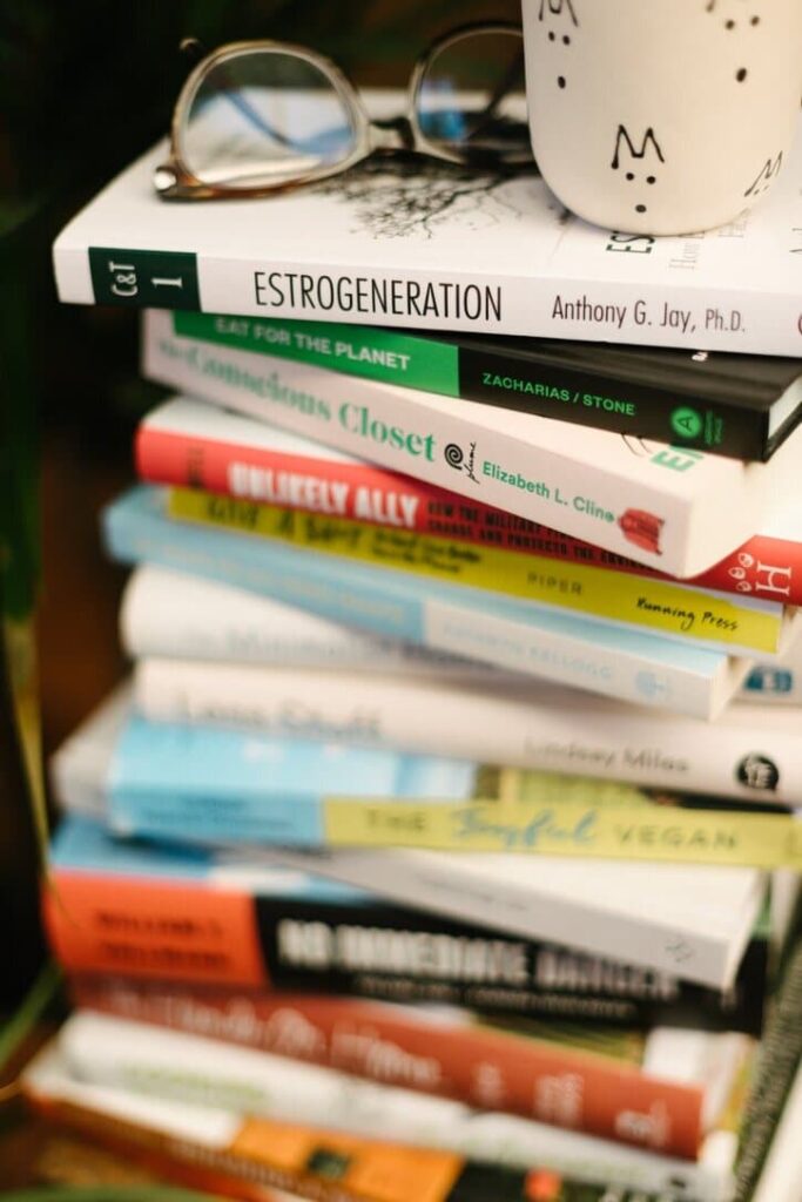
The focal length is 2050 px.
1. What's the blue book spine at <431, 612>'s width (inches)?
About 0.8 in, judging by the image.
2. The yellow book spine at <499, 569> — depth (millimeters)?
About 637 mm from the camera.
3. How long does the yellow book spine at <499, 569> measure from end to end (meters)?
About 0.192 m.
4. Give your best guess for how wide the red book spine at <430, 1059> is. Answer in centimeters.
Probably around 2.3 cm.
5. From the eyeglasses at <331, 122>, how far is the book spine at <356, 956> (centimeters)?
Best guess: 27.4 cm.
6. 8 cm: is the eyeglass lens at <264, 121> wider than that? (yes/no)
No.
